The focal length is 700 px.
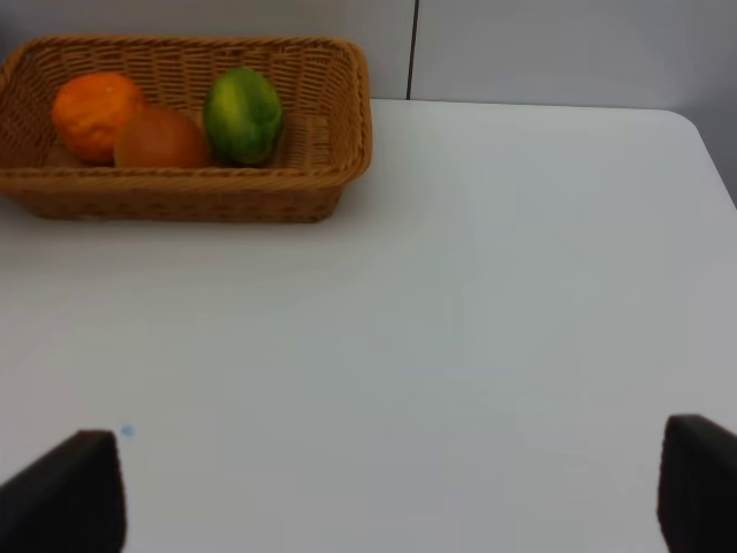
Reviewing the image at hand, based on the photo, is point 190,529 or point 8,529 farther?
point 190,529

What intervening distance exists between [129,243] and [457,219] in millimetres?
250

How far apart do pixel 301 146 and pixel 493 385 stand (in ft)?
0.895

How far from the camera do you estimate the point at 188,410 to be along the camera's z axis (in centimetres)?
42.8

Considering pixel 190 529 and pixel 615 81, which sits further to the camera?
pixel 615 81

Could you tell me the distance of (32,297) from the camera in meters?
0.482

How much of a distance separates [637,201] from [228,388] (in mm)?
361

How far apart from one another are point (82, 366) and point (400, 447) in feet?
0.677

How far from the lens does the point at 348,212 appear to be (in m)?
0.554

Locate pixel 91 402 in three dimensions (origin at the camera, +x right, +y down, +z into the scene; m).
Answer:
(-0.170, 0.075, 0.429)

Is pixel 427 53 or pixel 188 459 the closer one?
pixel 188 459

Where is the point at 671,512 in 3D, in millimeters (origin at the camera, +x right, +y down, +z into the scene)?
(46, 36, 109)

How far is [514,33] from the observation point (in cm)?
60.4

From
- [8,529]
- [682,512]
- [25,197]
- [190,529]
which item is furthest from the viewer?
[25,197]

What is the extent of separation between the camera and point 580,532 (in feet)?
1.267

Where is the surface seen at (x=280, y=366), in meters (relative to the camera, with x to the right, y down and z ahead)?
(-0.059, 0.057, 0.453)

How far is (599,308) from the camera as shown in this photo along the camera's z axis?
1.631 ft

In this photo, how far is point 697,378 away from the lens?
458 mm

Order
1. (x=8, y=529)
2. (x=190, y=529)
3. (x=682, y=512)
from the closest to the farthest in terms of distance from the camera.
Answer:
(x=8, y=529) → (x=682, y=512) → (x=190, y=529)

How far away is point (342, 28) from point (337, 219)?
0.584 ft

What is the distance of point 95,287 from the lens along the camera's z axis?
49.1cm

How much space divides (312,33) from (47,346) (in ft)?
1.106

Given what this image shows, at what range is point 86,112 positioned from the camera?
0.524 meters
